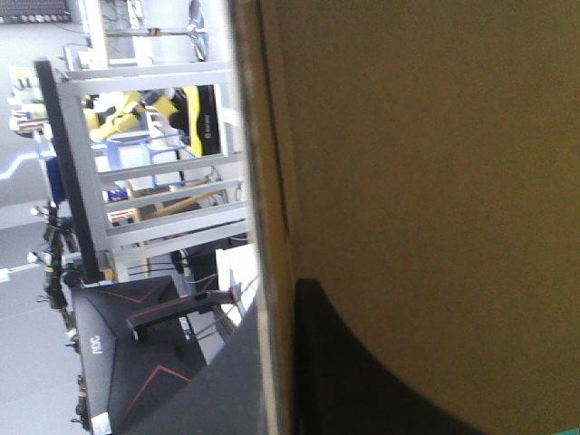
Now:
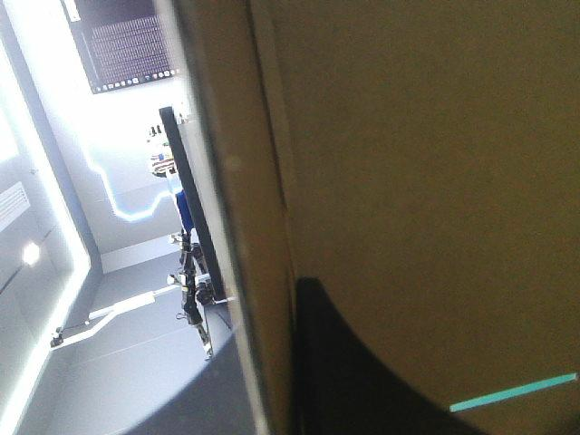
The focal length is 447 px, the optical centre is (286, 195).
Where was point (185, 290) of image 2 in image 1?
[49, 271]
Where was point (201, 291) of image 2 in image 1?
[69, 272]
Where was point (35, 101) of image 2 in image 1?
out of view
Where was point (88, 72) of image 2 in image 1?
out of view
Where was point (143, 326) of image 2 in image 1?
out of view
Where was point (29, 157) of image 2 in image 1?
out of view
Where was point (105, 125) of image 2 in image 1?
out of view
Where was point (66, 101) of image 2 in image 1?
out of view
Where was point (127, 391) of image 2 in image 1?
out of view
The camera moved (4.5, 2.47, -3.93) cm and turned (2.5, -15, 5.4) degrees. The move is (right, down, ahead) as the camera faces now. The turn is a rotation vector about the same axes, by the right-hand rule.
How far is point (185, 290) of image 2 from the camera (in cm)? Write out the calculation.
Match in image 1: (49, 271)
Lens distortion: small
Corrected for the turn = (49, 271) rotated by (-2.5, 15, -5.4) degrees = (190, 298)
Parallax in y = 298 - 290 = 8 px, too small to triangulate
Depth: about 237.9 cm
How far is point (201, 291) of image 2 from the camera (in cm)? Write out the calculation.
Match in image 1: (69, 272)
Lens distortion: small
Corrected for the turn = (69, 272) rotated by (-2.5, 15, -5.4) degrees = (207, 298)
Parallax in y = 298 - 291 = 7 px, too small to triangulate
Depth: about 236.3 cm
